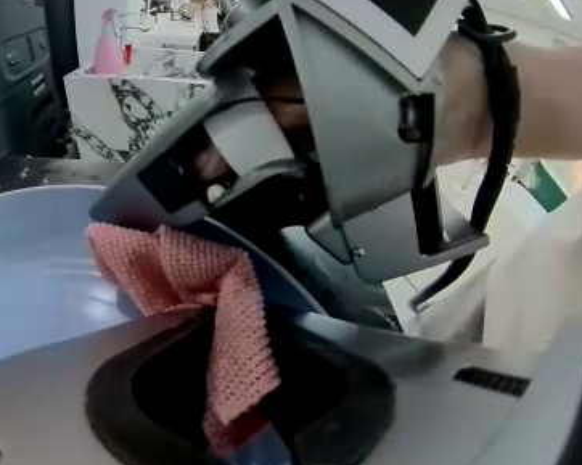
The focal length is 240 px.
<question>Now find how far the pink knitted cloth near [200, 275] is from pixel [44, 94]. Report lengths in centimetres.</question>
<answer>Roughly 98.3 cm in a straight line.</answer>
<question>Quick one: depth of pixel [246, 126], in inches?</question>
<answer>Roughly 3.3 in from the viewpoint.</answer>
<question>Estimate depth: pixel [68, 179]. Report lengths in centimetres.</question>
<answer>Maybe 13.3 cm.</answer>
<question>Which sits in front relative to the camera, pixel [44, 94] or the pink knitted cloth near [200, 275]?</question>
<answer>The pink knitted cloth near [200, 275] is nearer.</answer>
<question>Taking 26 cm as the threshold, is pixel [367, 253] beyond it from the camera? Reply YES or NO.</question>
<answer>NO</answer>
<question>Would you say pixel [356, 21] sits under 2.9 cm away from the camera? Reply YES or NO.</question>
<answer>NO</answer>
